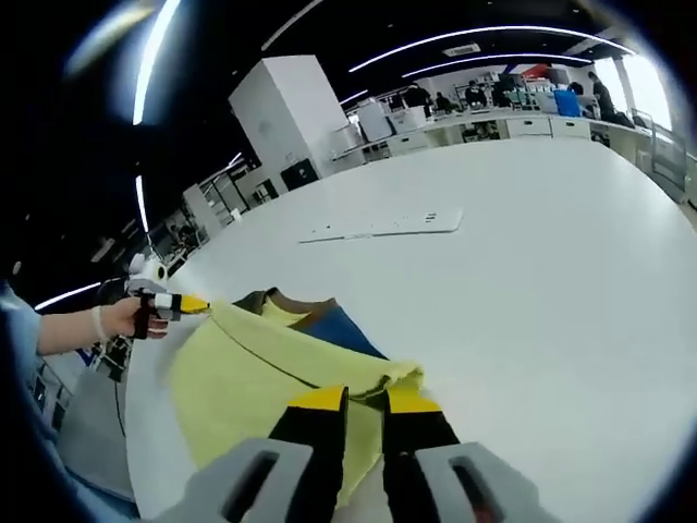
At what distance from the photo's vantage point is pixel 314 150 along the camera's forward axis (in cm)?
234.8

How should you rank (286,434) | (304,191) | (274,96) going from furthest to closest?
(274,96), (304,191), (286,434)

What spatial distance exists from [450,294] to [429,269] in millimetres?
43

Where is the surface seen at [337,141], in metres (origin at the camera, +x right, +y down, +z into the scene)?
(-0.263, -1.508, 2.201)

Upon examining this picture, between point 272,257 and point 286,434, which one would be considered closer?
point 286,434

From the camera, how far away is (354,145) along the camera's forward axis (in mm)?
2175

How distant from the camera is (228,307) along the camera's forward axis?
0.960ft

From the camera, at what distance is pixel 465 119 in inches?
66.63

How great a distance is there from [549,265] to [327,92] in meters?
3.37

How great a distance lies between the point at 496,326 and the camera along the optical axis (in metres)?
0.14

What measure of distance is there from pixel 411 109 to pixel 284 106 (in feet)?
4.74

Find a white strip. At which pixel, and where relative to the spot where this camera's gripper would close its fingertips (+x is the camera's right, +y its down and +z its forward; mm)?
(380, 226), offset (19, -133, 212)

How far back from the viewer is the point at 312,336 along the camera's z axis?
0.652 feet

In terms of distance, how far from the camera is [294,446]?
57 mm

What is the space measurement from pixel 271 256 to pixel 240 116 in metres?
3.29

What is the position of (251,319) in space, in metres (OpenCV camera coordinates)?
(-0.127, 0.048, 0.240)

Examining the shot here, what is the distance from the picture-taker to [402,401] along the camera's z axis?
8.7 cm

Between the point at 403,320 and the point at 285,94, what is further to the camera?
the point at 285,94
